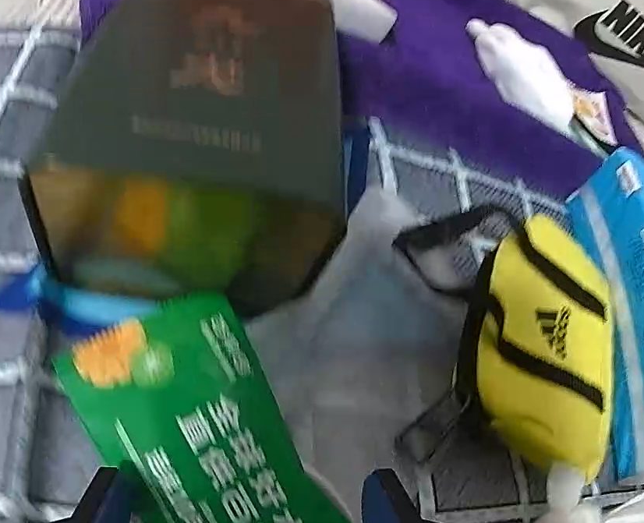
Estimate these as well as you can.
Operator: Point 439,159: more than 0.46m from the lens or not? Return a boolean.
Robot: false
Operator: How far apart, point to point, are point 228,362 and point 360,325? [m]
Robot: 0.05m
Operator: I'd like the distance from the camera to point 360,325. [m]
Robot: 0.16m
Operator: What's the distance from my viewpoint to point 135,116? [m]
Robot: 0.11m
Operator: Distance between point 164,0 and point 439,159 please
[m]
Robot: 0.15m
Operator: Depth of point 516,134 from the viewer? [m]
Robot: 0.23m
